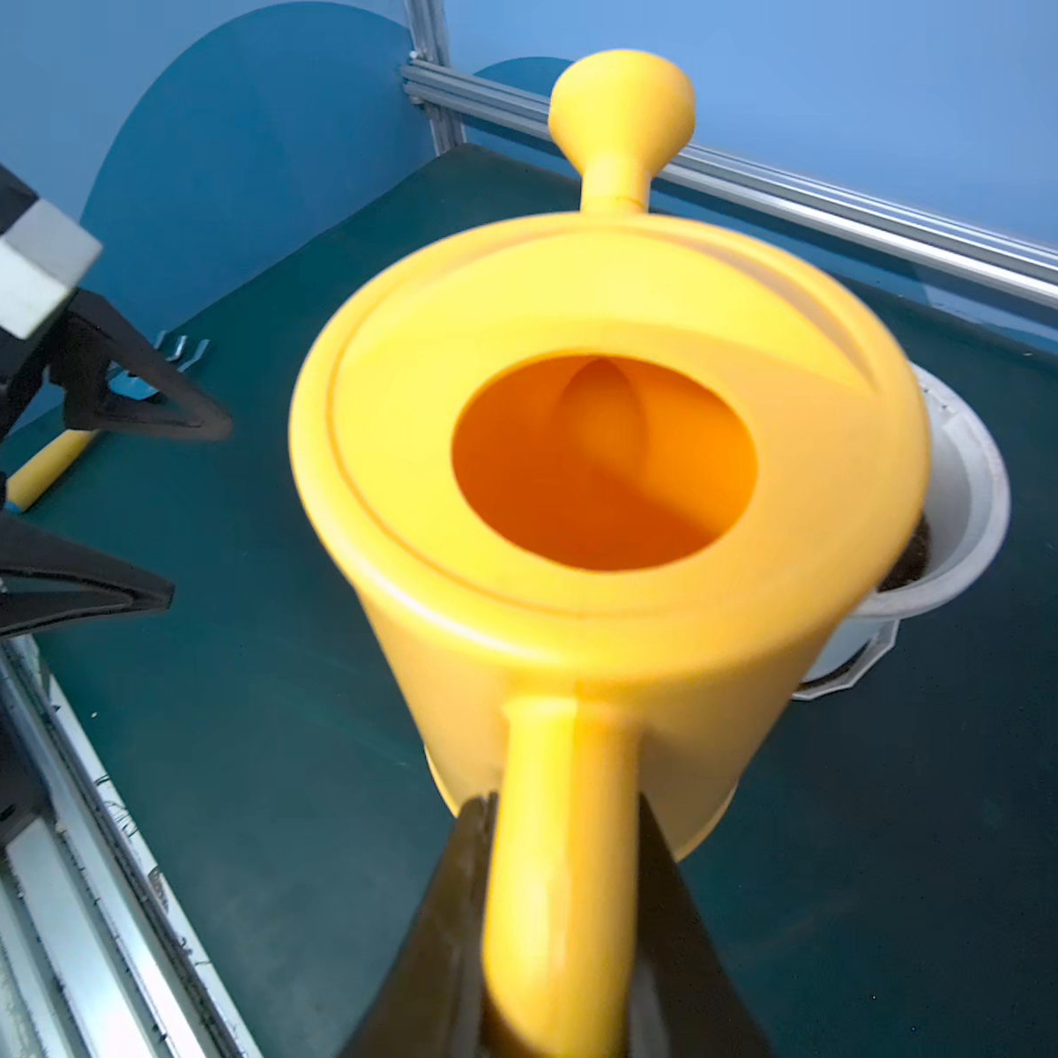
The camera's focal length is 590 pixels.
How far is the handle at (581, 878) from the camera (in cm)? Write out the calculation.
Real size ≈ 1.4 cm
Edge pixels: (489, 875), (637, 880)
Size in the image = sqrt((637 - 489)^2 + (880 - 875)^2) = 148 px
Distance from the camera = focal length * real size / size in the image = 590 * 1.4 / 148 = 5.6 cm
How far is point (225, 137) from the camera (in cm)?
63.3
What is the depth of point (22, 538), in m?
0.21
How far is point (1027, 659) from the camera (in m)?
0.39
